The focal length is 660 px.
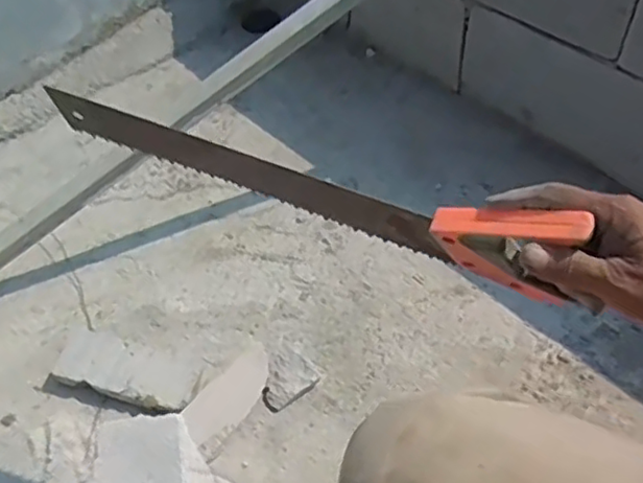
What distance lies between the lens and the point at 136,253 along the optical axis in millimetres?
1066

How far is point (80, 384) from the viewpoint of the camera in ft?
2.930

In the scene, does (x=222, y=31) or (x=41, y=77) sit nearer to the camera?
(x=41, y=77)

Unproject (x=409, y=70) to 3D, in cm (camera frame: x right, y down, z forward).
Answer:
(17.6, -34.1, 132.4)

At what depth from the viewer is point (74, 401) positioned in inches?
35.31

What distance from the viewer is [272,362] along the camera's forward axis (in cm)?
90.4

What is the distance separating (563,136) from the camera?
3.626ft

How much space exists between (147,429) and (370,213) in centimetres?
24.1

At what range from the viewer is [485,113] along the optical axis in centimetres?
120.2

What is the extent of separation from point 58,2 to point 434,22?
0.695 metres

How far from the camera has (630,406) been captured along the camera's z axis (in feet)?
2.817

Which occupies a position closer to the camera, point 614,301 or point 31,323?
point 614,301

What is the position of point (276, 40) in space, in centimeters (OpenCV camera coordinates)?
(-6.3, -27.7, 91.3)

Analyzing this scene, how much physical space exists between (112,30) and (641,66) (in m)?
0.981

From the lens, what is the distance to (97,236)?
42.90 inches

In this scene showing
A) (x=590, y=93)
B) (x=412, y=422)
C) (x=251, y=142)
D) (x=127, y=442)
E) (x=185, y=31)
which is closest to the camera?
(x=412, y=422)

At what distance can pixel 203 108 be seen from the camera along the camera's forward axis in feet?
3.124

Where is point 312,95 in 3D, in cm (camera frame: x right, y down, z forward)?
(-1.7, -28.2, 128.4)

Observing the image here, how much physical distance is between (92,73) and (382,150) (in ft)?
2.000

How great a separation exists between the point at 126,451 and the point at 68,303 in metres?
0.568

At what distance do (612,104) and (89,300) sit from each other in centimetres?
84.9

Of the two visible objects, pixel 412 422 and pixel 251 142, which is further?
pixel 251 142

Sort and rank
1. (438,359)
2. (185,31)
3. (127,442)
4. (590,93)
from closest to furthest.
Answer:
(127,442)
(438,359)
(590,93)
(185,31)
